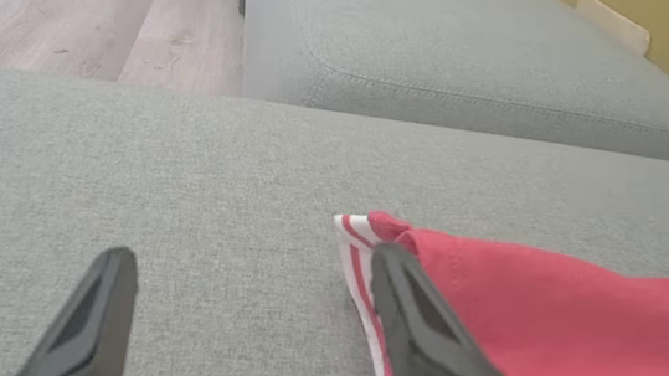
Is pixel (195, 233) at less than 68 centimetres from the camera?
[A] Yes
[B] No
A

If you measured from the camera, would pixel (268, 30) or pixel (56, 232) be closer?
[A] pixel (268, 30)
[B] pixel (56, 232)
B

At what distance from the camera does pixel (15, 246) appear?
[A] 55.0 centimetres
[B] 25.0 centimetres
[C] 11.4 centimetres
B

